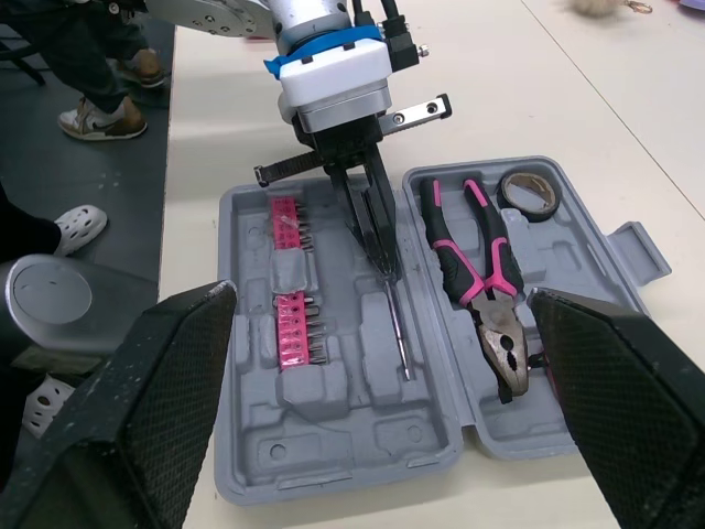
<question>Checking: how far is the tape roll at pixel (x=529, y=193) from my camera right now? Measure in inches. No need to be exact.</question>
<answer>Somewhere near 12 inches.</answer>
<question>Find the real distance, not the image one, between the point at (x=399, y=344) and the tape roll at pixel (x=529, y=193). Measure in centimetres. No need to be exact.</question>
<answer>16 centimetres</answer>
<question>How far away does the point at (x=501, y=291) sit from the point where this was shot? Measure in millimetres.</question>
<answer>Roughly 257 millimetres.</answer>
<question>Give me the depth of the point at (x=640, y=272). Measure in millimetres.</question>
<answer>257 millimetres from the camera.</answer>
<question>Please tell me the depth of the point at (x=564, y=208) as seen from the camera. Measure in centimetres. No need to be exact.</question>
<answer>I'd say 30 centimetres.</answer>
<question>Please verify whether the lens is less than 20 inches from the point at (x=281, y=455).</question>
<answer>Yes.</answer>
